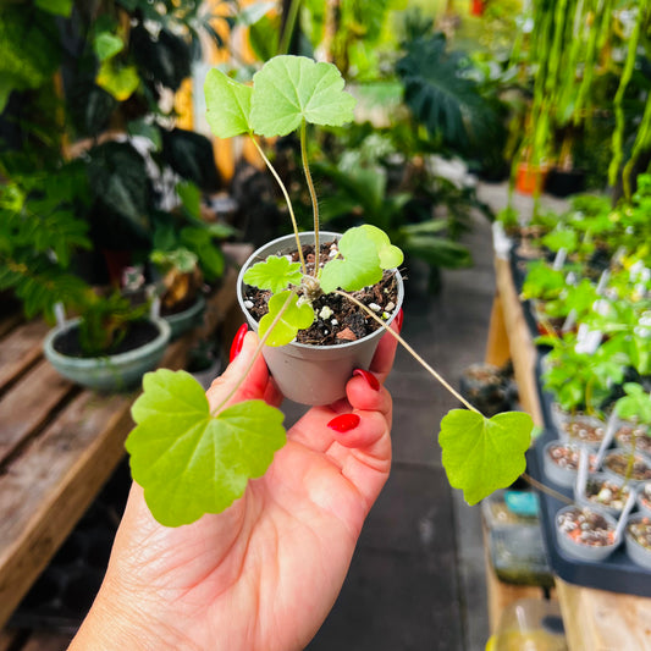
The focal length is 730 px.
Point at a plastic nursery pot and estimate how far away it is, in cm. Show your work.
Position in the image: (308, 359)
Opposite edges: (277, 238), (334, 401)
Size in pixels = sqrt((334 - 277)^2 + (401 - 238)^2) = 173 px
Real size: about 6.8 cm
Distance = focal length * real size / size in pixels = 730 * 6.8 / 173 = 28.7 cm
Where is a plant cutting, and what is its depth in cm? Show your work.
Position in the image: (292, 308)
Opposite edges: (241, 495), (307, 59)
Size in pixels = sqrt((307 - 241)^2 + (495 - 59)^2) = 441 px
Real size: about 14.1 cm
Distance = focal length * real size / size in pixels = 730 * 14.1 / 441 = 23.3 cm
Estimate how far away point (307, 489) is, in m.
0.323
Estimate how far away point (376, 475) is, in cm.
32.9
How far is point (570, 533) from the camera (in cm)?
38.7
